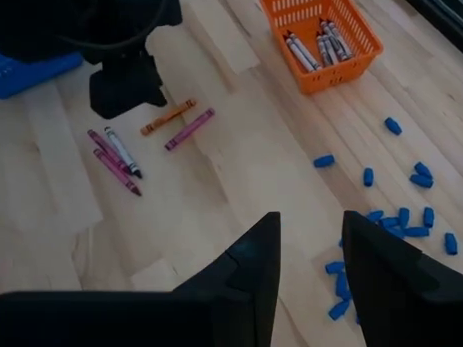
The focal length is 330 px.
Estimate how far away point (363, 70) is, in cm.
43.4
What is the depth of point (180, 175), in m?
0.402
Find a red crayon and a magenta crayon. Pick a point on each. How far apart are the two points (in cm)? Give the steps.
Red crayon: at (102, 143), depth ≈ 42.0 cm
Magenta crayon: at (184, 133), depth ≈ 41.9 cm
Offset across the image ≈ 10.8 cm
Depth offset = 42.0 - 41.9 = 0.1 cm
Distance = sqrt(offset across the image^2 + depth offset^2) = sqrt(10.8^2 + 0.1^2) = 10.8 cm
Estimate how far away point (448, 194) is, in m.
0.378
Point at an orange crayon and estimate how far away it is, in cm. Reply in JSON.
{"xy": [191, 102], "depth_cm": 43.7}
